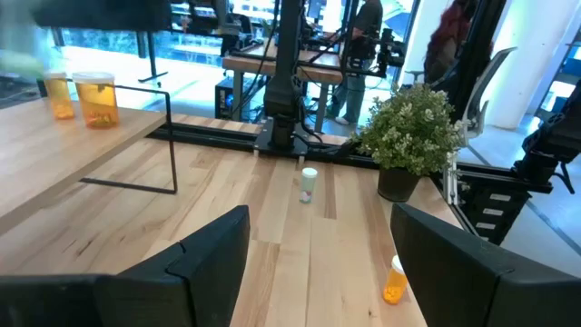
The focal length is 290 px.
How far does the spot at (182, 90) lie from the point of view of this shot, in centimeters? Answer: Close to 364.3 centimeters.
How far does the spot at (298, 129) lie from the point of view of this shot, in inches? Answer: That's 29.8 inches.
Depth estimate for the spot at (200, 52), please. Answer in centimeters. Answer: 393.7 centimeters, roughly.
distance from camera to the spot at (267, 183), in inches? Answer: 23.3 inches.
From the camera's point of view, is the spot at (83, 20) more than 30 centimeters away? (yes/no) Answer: No
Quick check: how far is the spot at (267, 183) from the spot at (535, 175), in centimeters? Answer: I get 62.7 centimeters.
